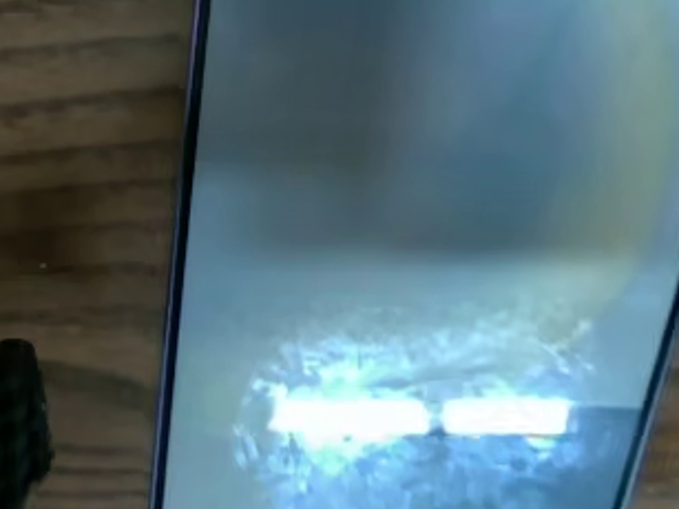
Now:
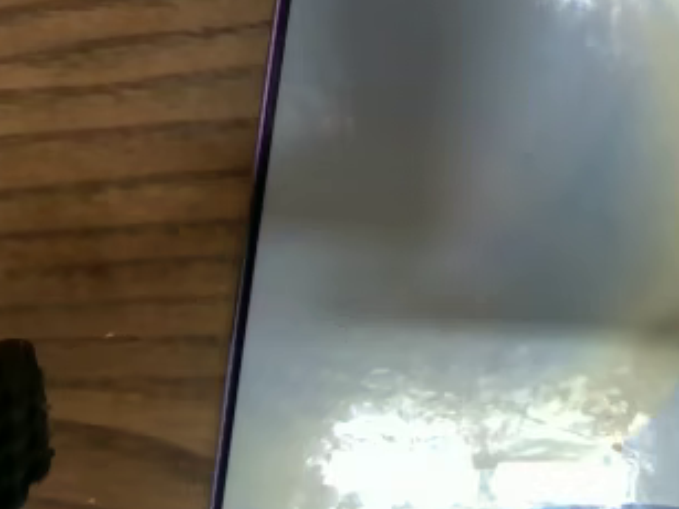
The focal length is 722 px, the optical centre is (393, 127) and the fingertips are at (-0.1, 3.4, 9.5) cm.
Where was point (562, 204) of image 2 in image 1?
[505, 120]
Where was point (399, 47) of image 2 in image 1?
out of view
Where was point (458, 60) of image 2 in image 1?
out of view
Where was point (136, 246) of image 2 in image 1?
[66, 173]
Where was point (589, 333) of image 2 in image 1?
[530, 256]
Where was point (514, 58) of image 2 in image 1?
out of view
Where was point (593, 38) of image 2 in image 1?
out of view
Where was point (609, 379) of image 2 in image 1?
[552, 295]
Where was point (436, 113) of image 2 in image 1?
[378, 23]
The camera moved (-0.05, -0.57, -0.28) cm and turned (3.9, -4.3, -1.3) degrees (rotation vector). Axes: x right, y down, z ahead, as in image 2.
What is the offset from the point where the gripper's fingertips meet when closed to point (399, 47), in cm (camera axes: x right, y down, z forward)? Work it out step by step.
In image 1: out of view, so can't triangulate
Estimated depth ≈ 9.8 cm
Right of the camera = (x - centre x) × depth / focal length = (399 - 393) × 9.8 / 722 = 0.1 cm
Down from the camera = (y - centre y) × depth / focal length = (47 - 127) × 9.8 / 722 = -1.1 cm
From the fingertips = (right, down, depth) - fingertips = (0.1, -1.1, 9.8) - (-0.1, 3.4, 9.5) = (0.2, -4.5, 0.3) cm
Is that point where the fingertips would close? no
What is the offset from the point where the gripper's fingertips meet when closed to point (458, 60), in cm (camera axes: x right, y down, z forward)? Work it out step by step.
In image 1: out of view, so can't triangulate
Estimated depth ≈ 9.7 cm
Right of the camera = (x - centre x) × depth / focal length = (458 - 393) × 9.7 / 722 = 0.9 cm
Down from the camera = (y - centre y) × depth / focal length = (60 - 127) × 9.7 / 722 = -0.9 cm
From the fingertips = (right, down, depth) - fingertips = (0.9, -0.9, 9.7) - (-0.1, 3.4, 9.5) = (1.0, -4.3, 0.2) cm
Is that point where the fingertips would close? no
